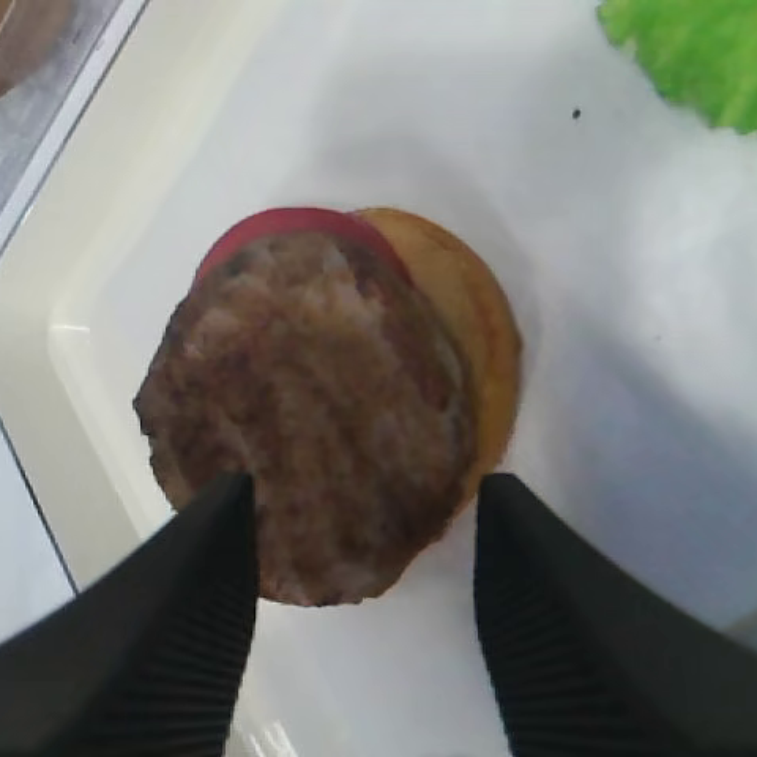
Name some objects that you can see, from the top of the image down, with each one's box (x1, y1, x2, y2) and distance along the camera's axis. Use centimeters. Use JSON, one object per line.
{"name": "red tomato slice", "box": [196, 208, 412, 284], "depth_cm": 18.9}
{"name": "brown burger patty", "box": [134, 233, 476, 606], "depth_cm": 17.2}

